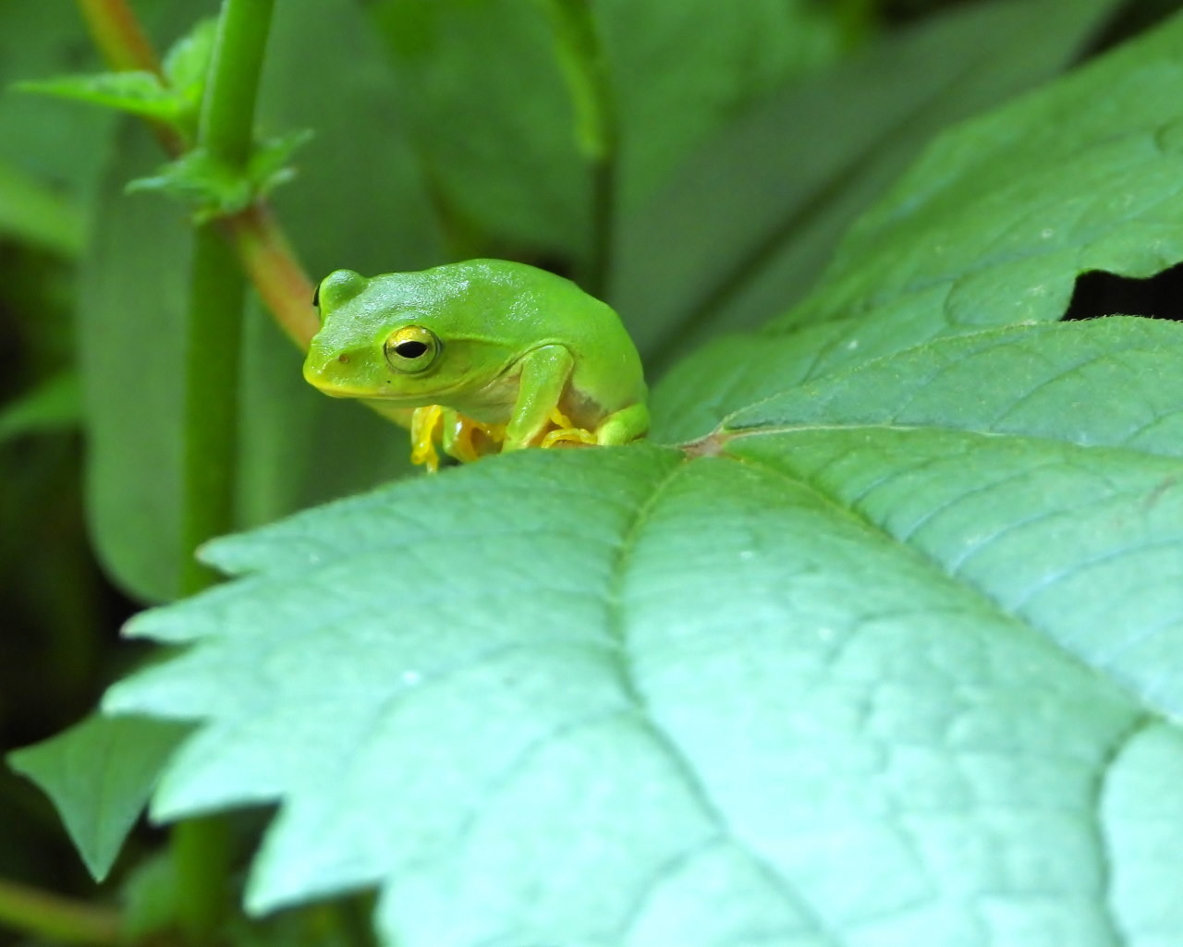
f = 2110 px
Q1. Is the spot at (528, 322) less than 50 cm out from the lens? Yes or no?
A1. yes

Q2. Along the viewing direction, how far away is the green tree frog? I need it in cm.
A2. roughly 23.0 cm

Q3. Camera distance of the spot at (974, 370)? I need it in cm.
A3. roughly 20.7 cm

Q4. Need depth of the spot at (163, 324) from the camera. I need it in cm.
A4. roughly 30.1 cm

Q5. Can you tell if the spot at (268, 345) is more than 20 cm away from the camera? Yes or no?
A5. yes

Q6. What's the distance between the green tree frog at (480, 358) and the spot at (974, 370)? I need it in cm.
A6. roughly 5.5 cm

